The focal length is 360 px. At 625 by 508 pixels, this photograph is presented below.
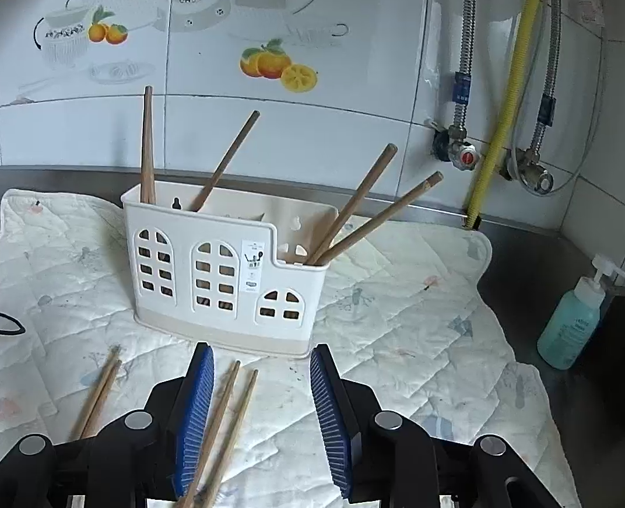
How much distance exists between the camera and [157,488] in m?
0.060

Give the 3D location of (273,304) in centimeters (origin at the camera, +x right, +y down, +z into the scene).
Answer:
(-3.5, 4.6, 32.1)

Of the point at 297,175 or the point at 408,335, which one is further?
the point at 297,175

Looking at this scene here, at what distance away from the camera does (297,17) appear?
14.95 inches

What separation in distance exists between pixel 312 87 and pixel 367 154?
0.375 ft

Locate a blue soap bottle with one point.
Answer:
(575,322)

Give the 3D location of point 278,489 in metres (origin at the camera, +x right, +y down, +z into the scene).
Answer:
(-0.019, 0.172, 0.222)

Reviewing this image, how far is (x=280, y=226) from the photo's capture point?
1.141 feet

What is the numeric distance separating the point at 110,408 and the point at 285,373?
16.5 centimetres

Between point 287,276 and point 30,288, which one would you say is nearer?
point 287,276

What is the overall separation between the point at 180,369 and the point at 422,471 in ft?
0.952

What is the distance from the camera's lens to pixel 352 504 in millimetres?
218

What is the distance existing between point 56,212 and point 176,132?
0.753 ft

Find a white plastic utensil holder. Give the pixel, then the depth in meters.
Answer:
(225, 276), 0.307 meters

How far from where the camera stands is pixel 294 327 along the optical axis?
0.336 metres

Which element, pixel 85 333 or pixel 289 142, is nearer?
pixel 85 333

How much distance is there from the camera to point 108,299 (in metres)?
0.367

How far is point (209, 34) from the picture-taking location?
15.09 inches

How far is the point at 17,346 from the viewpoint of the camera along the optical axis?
26.8 cm
